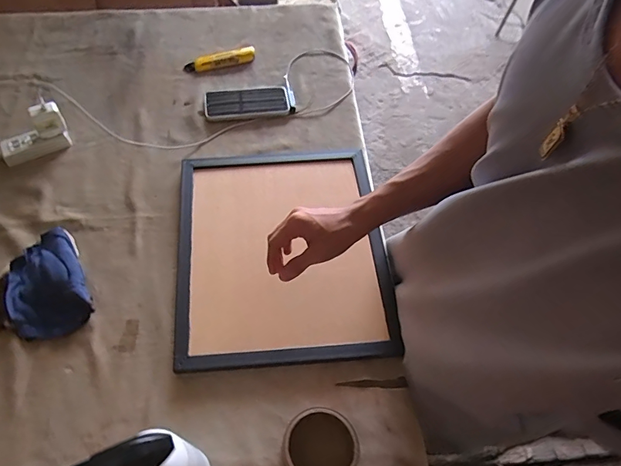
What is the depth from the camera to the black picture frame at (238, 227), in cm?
62.2
